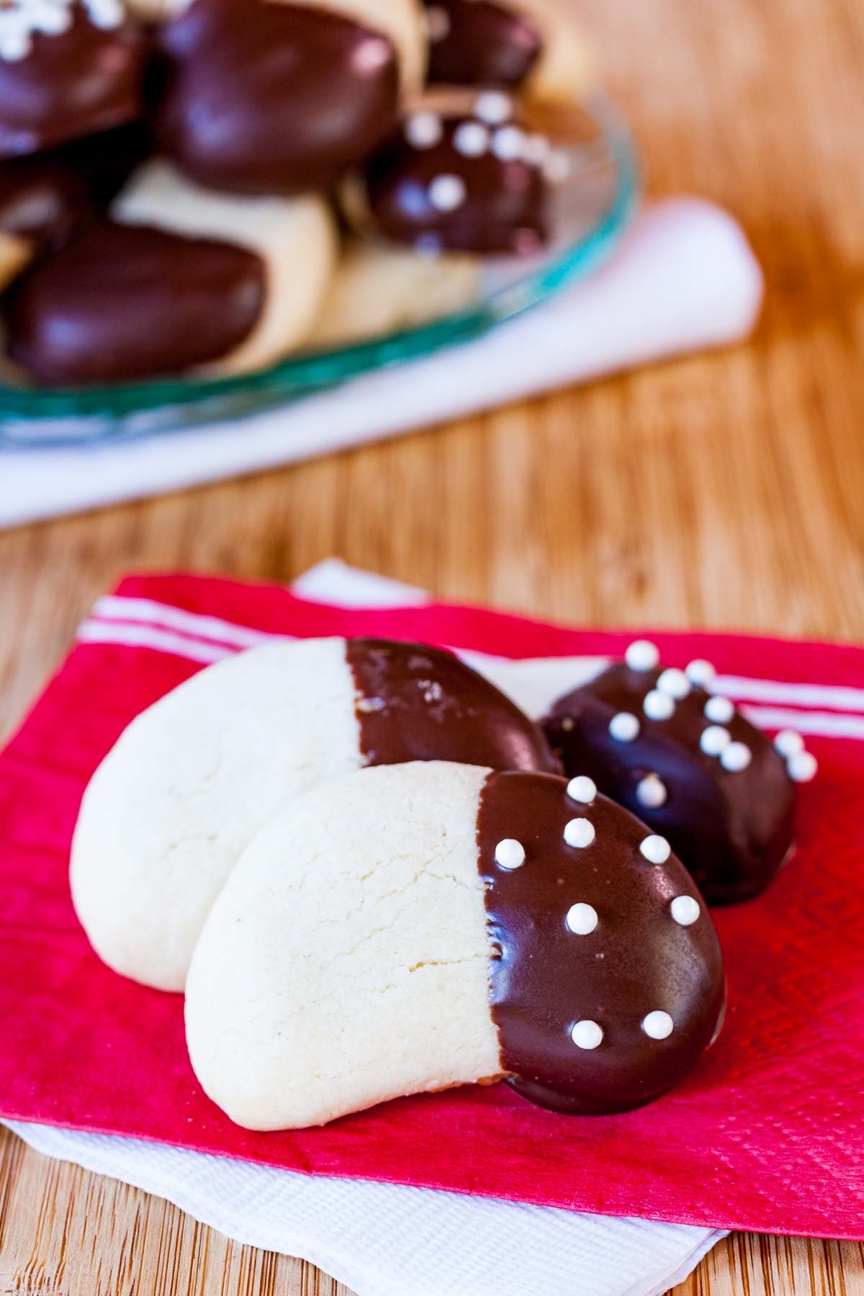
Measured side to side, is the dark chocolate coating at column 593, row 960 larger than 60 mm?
Nope

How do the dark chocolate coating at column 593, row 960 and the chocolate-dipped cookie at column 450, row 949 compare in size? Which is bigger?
The chocolate-dipped cookie

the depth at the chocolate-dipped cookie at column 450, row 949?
Approx. 240 mm

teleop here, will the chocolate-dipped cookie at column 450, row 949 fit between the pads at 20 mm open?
Nope

